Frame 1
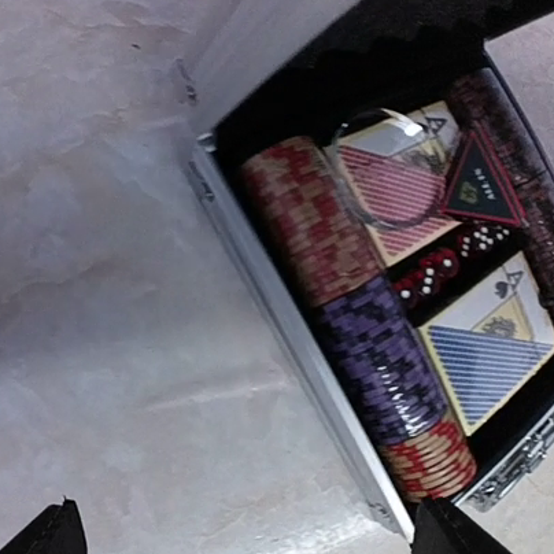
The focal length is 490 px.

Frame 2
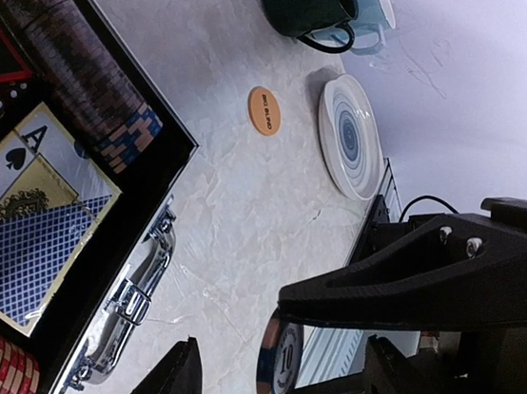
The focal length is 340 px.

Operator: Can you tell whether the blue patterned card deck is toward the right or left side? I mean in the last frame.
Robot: left
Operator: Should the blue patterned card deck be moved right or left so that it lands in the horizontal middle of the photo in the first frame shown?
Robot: left
